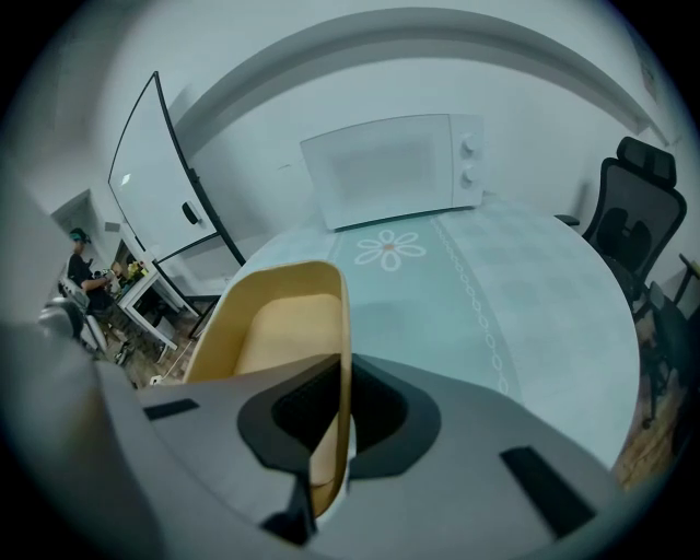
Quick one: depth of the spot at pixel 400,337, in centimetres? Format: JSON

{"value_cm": 19}

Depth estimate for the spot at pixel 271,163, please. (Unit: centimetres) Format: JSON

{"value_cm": 70}

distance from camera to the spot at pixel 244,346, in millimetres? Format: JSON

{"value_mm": 143}

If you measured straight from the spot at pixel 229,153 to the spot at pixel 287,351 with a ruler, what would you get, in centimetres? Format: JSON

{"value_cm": 109}

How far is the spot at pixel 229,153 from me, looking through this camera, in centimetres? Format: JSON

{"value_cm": 66}

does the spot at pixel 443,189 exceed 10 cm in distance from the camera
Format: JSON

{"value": true}

